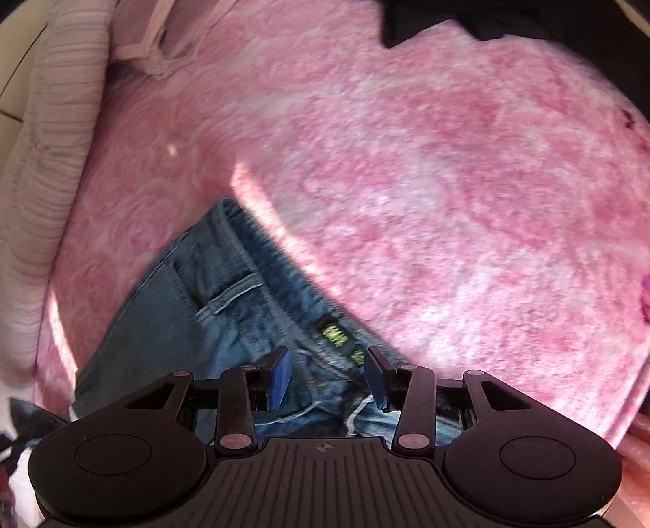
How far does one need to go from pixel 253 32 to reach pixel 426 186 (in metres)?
0.332

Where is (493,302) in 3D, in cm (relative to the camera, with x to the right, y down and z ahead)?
(13.7, 1.6, 20.8)

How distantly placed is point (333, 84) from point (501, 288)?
25.4 cm

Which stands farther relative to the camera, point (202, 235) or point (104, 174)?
point (104, 174)

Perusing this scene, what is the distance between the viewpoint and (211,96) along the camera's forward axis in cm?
31.2

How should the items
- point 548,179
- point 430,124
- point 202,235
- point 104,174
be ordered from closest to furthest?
point 548,179
point 430,124
point 202,235
point 104,174

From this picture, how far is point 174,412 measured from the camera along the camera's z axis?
0.065m

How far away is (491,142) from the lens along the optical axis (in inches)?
8.29

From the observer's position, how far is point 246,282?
269 mm

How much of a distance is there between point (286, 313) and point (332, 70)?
10.24 inches

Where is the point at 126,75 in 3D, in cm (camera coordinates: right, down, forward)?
(-36.5, -39.0, 37.8)

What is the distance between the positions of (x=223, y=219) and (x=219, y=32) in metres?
0.329

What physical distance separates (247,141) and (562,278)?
12.81 inches

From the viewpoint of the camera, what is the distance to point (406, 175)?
23.8cm

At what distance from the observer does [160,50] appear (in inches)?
12.53

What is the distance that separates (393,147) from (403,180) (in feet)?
0.111

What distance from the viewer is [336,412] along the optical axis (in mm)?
238

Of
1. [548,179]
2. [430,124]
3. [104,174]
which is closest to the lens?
[548,179]

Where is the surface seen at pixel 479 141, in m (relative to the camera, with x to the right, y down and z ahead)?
(0.139, -0.123, 0.215)

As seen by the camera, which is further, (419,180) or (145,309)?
(145,309)

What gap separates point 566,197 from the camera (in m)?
0.184

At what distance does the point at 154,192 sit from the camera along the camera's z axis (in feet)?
1.059

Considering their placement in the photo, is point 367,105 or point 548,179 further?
point 367,105
